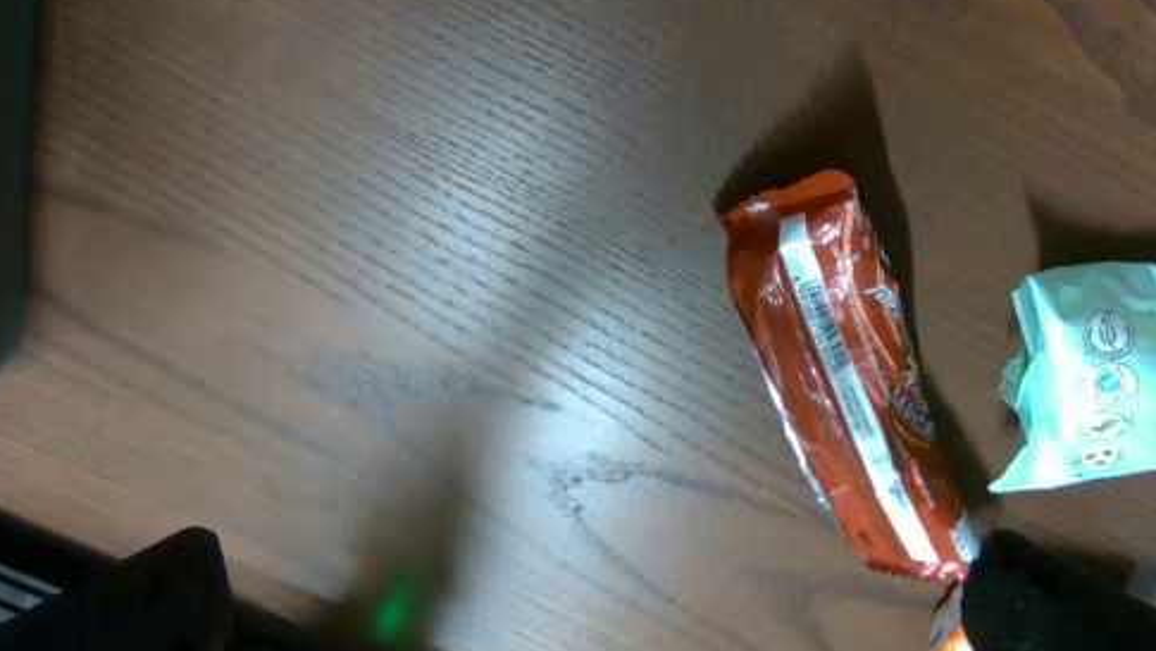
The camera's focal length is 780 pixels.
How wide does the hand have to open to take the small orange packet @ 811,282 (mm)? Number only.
46

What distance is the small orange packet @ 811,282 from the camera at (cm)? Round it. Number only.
23

